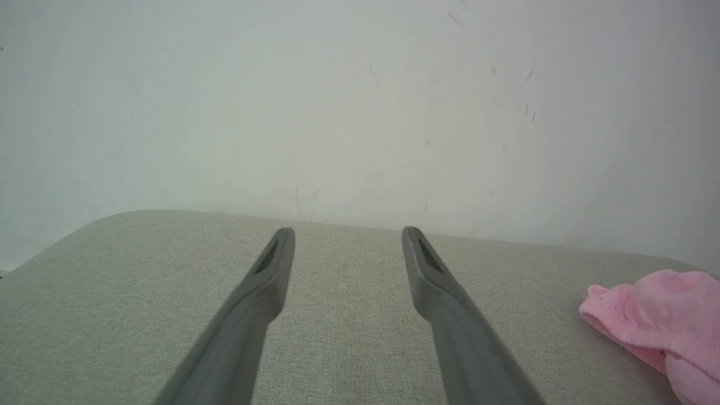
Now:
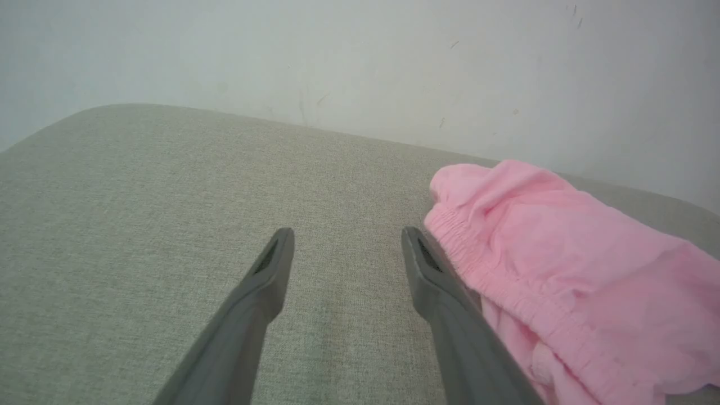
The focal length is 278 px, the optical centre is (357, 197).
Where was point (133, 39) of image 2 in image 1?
[147, 151]
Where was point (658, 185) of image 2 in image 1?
[641, 246]
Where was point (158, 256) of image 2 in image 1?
[163, 376]
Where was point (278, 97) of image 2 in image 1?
[275, 194]
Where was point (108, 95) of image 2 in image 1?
[118, 198]
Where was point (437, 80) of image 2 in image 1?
[416, 172]
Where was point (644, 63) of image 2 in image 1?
[597, 143]
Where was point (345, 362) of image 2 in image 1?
out of view
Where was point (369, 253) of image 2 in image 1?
[357, 359]
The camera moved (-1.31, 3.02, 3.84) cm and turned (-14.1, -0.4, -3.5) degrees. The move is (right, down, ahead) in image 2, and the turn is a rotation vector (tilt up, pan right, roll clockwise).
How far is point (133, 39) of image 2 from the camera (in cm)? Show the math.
Match in image 1: (147, 151)
Lens distortion: too large to triangulate
Depth ≈ 45.4 cm
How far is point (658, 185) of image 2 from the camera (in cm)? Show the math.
Match in image 1: (641, 246)
Lens distortion: too large to triangulate
Depth ≈ 60.0 cm
